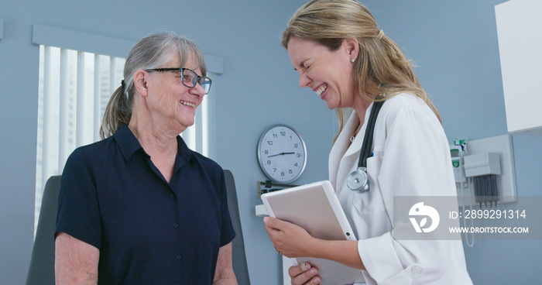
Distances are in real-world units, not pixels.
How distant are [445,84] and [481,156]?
22.4 inches

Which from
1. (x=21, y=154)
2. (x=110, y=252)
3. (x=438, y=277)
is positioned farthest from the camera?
(x=21, y=154)

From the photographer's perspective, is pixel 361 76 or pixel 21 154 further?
pixel 21 154

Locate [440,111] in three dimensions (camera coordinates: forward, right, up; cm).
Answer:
(312, 99, 18)

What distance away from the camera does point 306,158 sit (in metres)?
3.93

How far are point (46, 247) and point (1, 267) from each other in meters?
1.33

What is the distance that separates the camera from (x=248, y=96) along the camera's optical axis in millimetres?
3840

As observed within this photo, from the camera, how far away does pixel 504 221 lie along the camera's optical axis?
2.70 meters

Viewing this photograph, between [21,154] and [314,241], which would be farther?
[21,154]

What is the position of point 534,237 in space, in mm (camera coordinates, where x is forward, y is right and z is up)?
(2580, 1282, -461)

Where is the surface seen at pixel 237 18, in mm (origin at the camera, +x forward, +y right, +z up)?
(3916, -249, 917)

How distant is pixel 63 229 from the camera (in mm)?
1383

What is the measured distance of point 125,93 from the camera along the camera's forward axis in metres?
1.76

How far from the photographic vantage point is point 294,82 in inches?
162

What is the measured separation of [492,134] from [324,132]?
159 cm

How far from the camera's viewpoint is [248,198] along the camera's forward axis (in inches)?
144

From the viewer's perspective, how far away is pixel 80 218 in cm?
141

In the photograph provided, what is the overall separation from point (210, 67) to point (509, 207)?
6.75 feet

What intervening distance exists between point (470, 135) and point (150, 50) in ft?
6.34

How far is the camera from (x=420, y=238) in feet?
3.86

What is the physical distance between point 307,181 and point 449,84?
4.48 ft

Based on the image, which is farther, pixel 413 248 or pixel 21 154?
pixel 21 154

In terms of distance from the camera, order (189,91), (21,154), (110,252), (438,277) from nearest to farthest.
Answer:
(438,277)
(110,252)
(189,91)
(21,154)
